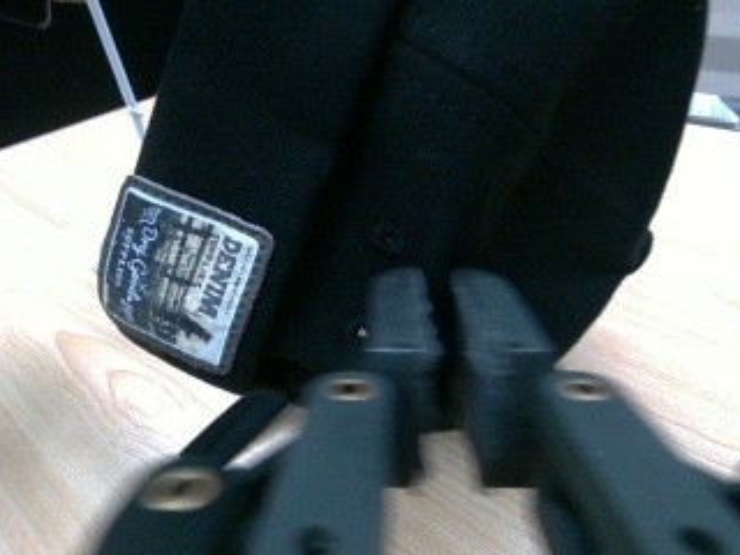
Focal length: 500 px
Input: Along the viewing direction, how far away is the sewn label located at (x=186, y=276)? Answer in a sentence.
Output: The camera is separated from the sewn label located at (x=186, y=276) by 0.118 m.
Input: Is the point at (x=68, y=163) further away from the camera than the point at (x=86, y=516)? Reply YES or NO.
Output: YES
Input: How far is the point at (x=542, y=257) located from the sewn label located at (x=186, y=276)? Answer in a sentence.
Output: Going straight from the point at (x=542, y=257) to the sewn label located at (x=186, y=276) covers 0.097 m.
